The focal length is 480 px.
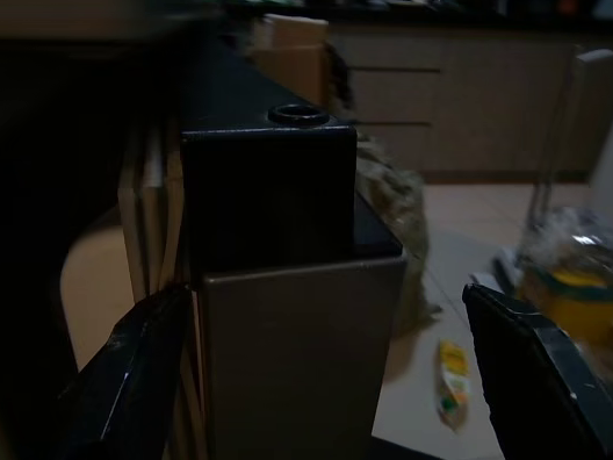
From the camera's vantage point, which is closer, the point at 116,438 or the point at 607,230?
the point at 116,438

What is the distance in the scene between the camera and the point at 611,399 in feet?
0.232

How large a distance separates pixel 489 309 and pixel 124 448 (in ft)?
0.255

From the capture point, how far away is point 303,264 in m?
0.096

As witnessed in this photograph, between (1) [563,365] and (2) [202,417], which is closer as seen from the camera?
(1) [563,365]

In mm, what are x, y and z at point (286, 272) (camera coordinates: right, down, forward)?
(-4, 9, 96)

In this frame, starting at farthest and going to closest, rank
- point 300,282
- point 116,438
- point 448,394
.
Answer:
point 448,394
point 300,282
point 116,438

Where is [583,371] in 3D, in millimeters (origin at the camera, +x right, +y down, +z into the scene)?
(45, 23, 75)

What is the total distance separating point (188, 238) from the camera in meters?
0.087

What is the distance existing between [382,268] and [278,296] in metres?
0.024

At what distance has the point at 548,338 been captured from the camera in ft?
0.272

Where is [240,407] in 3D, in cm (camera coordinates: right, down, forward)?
(-1.7, 4.6, 11.9)

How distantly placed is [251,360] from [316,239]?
3.7 cm

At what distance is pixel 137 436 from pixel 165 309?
28 millimetres

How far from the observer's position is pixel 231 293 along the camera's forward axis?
0.098m

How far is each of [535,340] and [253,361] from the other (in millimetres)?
63

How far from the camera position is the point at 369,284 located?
105 mm

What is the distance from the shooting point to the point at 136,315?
0.089 m

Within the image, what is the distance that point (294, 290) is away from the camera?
10.0cm

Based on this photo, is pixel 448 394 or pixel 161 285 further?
pixel 448 394

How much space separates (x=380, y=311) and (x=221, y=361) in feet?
0.131

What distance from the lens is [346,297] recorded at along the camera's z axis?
10.4 centimetres

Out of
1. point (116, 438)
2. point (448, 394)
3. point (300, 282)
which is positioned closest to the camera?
point (116, 438)
